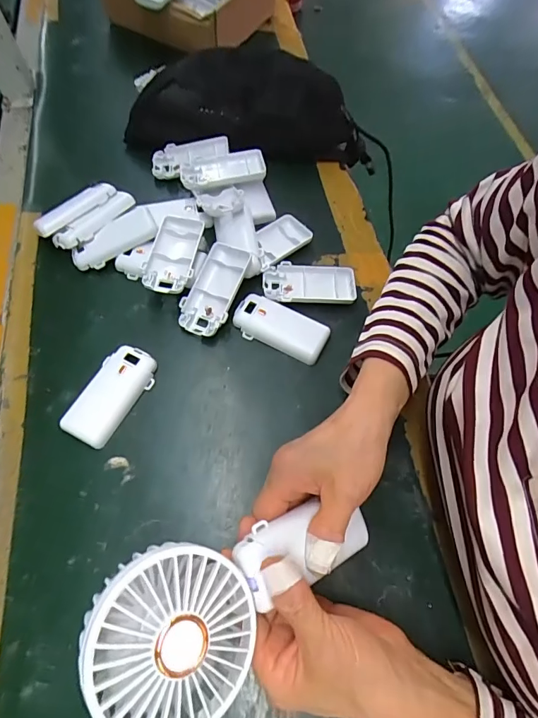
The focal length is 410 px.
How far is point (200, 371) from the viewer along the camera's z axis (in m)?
0.398

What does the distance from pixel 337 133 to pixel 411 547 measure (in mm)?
495

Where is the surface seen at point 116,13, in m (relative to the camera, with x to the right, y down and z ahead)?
(-0.245, -0.555, 0.667)

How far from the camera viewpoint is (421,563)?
32.6 centimetres

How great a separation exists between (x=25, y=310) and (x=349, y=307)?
0.331 meters

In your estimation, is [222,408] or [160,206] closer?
[222,408]

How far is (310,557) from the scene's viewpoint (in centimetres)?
25.1

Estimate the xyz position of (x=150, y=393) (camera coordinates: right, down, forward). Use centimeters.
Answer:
(-11.0, 3.2, 38.5)

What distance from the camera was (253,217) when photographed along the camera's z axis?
0.476 meters

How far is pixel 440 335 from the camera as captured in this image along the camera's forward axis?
0.331m

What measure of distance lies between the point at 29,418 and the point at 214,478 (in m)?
0.176

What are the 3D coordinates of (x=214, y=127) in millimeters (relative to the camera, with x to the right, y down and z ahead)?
(-69, -291, 521)

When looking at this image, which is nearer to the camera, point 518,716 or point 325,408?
point 518,716

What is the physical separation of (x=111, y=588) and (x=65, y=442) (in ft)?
0.624

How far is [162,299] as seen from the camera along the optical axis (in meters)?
0.426

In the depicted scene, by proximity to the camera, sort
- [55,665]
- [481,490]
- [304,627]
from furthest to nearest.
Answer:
[55,665] > [481,490] > [304,627]

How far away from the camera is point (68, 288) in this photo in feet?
1.424

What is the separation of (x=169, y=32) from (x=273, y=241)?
0.452m

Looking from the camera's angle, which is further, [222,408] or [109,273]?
[109,273]

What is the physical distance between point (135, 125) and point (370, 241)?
0.328m

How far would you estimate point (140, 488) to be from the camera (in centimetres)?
34.6

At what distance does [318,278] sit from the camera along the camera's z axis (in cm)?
44.9

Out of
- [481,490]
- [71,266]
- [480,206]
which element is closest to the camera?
[481,490]
